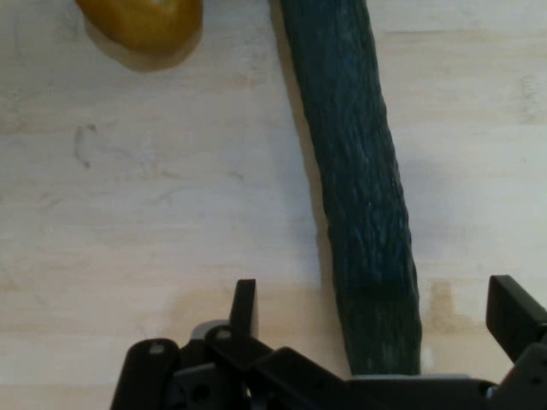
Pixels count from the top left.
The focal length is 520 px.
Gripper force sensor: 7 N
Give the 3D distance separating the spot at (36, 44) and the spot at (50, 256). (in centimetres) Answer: about 10.5 cm
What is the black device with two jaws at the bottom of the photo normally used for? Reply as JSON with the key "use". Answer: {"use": "grasping and holding objects"}
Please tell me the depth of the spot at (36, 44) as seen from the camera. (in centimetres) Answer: about 25.7 cm
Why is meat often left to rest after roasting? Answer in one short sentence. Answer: Resting helps the meat keep its juices when it is cut.
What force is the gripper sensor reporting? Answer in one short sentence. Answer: The gripper sensor is reporting 7 N.
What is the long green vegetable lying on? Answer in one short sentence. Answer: It is lying on a pale wooden surface.
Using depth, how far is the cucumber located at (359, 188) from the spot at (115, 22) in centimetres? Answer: about 12.7 cm
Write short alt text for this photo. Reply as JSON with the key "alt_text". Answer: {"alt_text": "A long cucumber on a pale wooden surface, with part of a yellow-orange rounded object at the top left and a black gripper at the bottom."}
